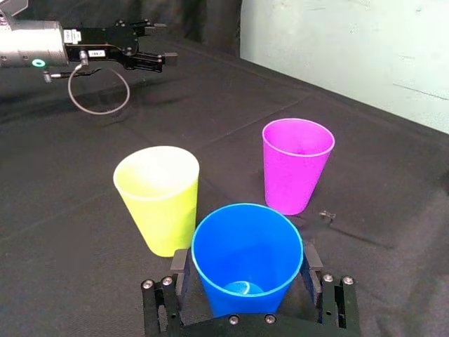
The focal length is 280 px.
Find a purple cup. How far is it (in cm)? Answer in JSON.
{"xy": [298, 145], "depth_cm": 28.5}
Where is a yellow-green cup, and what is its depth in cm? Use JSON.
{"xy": [156, 178], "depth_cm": 23.8}
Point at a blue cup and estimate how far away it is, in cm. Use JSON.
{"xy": [247, 247], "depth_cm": 19.1}
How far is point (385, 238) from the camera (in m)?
0.259
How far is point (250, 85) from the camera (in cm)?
54.2
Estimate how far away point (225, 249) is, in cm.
18.8
